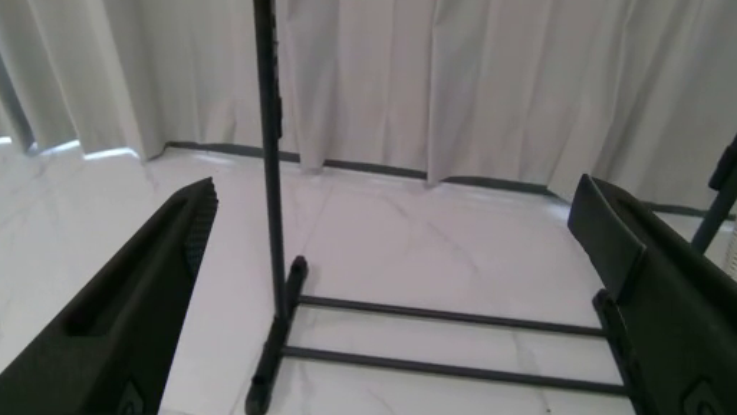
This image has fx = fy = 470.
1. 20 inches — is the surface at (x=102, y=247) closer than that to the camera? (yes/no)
no
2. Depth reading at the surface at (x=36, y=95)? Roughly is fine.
54 inches
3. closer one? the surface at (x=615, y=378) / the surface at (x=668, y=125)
the surface at (x=615, y=378)
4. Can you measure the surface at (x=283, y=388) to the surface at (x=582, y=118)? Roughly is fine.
42 inches
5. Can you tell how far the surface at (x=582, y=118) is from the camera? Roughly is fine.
53 inches
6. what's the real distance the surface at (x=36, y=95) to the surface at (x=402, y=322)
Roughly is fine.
50 inches
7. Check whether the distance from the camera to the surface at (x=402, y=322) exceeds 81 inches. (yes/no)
no
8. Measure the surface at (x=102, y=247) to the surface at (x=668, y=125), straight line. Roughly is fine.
59 inches
